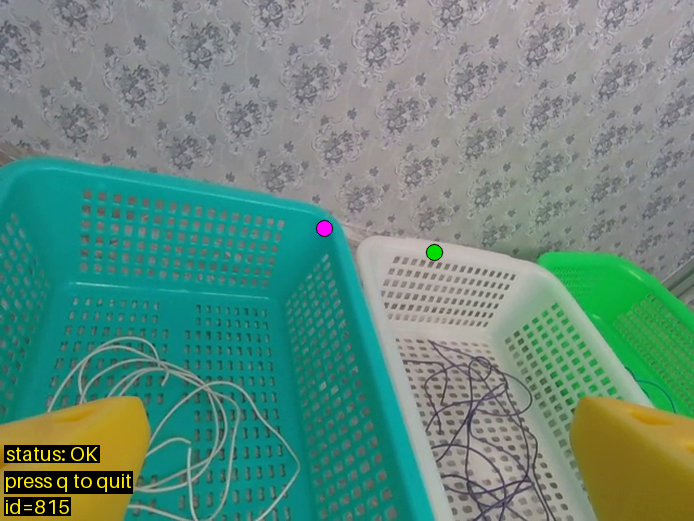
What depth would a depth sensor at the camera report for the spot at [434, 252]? 43.5 cm.
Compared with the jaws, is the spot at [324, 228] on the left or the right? Left.
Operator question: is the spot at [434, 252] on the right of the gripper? Yes.
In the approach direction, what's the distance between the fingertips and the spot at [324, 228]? 30.2 cm.
